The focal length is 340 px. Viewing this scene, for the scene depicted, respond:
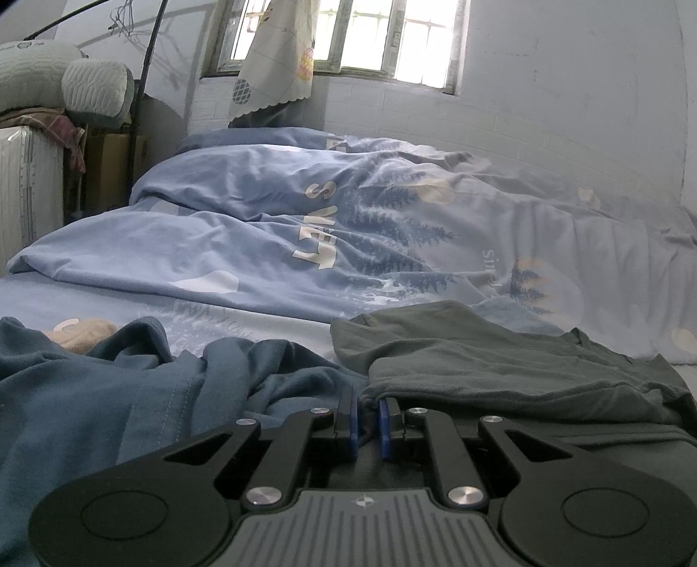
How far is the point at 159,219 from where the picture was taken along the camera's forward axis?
569mm

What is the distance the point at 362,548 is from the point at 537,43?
4.745 feet

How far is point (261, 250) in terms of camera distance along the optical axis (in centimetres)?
52.8

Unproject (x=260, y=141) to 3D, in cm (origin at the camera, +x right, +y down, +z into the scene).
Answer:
(-26.1, -42.4, 93.5)

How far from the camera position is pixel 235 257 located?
1.681ft

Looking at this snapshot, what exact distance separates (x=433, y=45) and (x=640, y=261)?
103.8cm

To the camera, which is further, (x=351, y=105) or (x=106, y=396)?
(x=351, y=105)

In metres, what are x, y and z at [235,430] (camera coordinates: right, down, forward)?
(-0.031, 0.039, 0.083)

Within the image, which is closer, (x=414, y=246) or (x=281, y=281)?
(x=281, y=281)

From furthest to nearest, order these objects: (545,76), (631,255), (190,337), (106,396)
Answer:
(545,76) > (631,255) > (190,337) > (106,396)

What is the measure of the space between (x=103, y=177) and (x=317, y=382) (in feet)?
3.610

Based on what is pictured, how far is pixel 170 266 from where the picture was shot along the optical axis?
1.541 ft

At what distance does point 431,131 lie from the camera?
41.25 inches

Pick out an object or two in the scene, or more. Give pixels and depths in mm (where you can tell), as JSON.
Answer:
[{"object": "t-shirt", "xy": [507, 372]}, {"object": "blue shirt", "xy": [94, 395], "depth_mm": 105}]

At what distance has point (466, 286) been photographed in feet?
1.588

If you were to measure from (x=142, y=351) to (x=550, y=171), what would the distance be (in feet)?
4.201

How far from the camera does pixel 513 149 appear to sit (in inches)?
40.55

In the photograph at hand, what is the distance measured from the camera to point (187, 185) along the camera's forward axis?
70.4 centimetres
